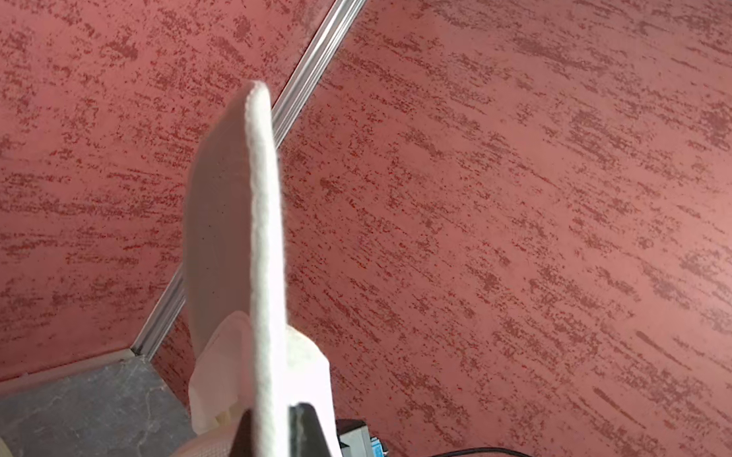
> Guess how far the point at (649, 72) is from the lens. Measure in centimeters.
67.7 cm
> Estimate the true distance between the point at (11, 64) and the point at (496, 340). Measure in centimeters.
68.2 cm
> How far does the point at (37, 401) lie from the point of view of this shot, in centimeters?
56.9 cm
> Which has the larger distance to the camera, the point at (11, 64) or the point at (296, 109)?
the point at (296, 109)
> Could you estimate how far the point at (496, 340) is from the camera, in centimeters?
70.7 cm
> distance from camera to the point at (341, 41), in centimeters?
78.3 cm
